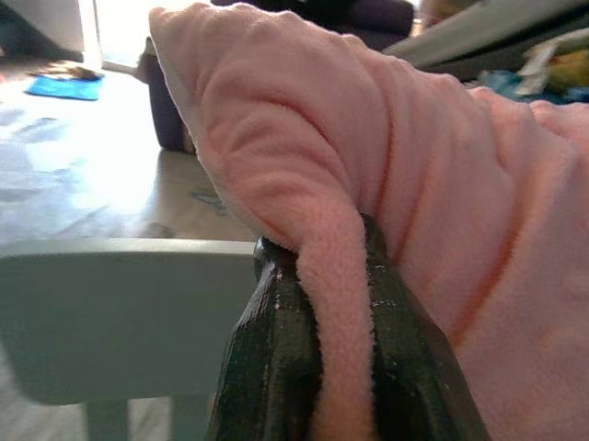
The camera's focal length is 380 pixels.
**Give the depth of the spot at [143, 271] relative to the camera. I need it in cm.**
35.1 cm.

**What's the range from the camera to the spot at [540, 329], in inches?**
3.4 in.

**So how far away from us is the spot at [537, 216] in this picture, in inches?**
3.8 in.

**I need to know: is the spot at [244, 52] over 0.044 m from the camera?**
Yes.

